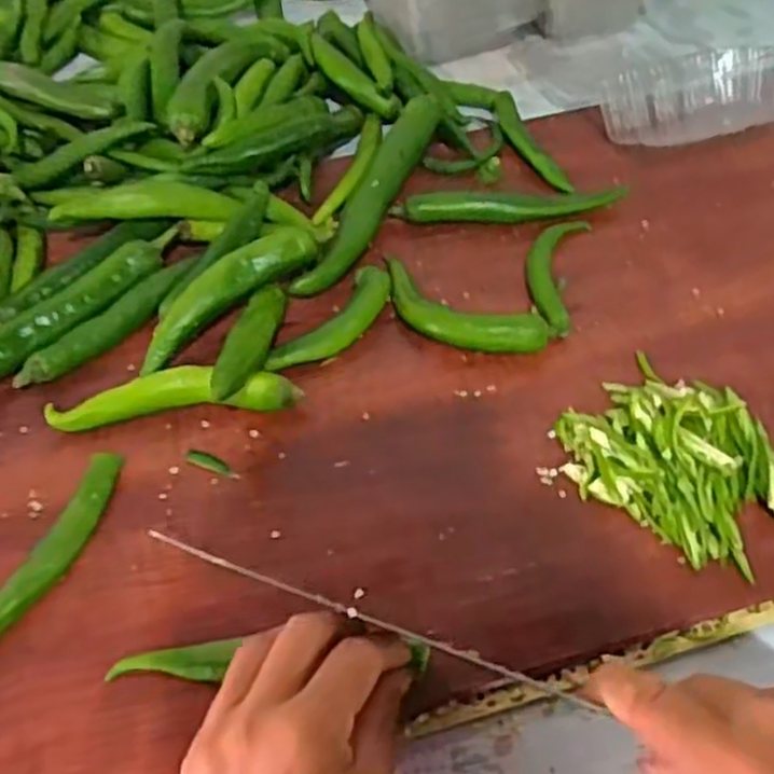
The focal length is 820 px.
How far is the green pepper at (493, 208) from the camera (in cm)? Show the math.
Opposite edges: (390, 209), (610, 205)
Actual size ≈ 14.4 cm
Size in pixels = √((610 - 390)² + (209 - 205)²) = 220 px
Distance = focal length × actual size / size in pixels = 820 × 14.4 / 220 = 53.7 cm
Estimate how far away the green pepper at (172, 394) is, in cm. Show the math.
Opposite edges: (43, 407), (291, 381)
Actual size ≈ 13.6 cm
Size in pixels = √((291 - 43)² + (407 - 381)²) = 249 px
Distance = focal length × actual size / size in pixels = 820 × 13.6 / 249 = 44.8 cm
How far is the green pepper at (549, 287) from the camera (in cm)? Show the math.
Opposite edges: (577, 220), (553, 335)
Actual size ≈ 7.2 cm
Size in pixels = √((577 - 553)² + (335 - 220)²) = 117 px
Distance = focal length × actual size / size in pixels = 820 × 7.2 / 117 = 50.5 cm
